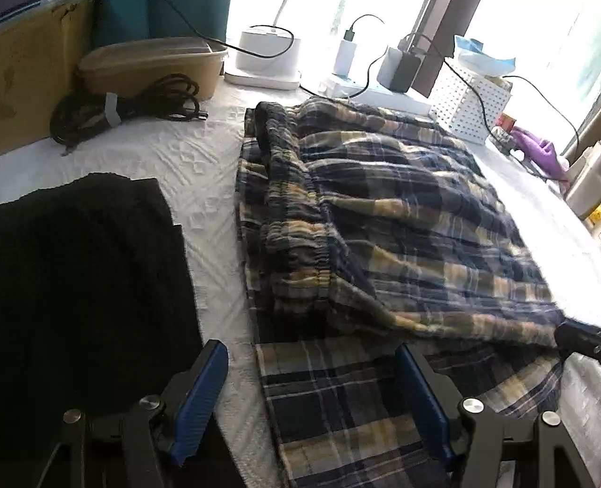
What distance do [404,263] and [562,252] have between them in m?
0.32

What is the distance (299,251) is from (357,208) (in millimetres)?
44

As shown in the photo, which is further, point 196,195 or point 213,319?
point 196,195

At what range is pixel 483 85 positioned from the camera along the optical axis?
32.0cm

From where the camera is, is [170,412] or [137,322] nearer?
[170,412]

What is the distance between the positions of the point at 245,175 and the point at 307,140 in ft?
0.15

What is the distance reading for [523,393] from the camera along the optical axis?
0.12 metres

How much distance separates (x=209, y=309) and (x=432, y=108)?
0.47 m

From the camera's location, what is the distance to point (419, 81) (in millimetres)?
433

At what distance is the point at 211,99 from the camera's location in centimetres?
28.6

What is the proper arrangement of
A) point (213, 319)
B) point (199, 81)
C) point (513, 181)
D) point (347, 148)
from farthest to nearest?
point (513, 181) → point (199, 81) → point (347, 148) → point (213, 319)

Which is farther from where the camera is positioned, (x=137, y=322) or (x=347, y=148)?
(x=347, y=148)

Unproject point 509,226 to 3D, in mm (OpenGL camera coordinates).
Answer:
(183, 20, -208)

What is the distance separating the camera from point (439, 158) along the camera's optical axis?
20.5cm

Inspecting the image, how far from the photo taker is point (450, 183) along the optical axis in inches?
7.04

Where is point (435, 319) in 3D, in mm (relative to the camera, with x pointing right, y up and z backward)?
(63, -34, -123)

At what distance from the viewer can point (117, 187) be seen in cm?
14.2

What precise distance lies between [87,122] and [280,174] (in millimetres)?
204

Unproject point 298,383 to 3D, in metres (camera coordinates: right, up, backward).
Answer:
(-0.001, -0.057, -0.109)

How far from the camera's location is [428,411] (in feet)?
0.23

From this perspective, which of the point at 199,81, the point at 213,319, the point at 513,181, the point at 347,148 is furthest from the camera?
the point at 513,181

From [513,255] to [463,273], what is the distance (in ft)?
0.27

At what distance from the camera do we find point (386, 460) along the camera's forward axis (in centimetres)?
8.9
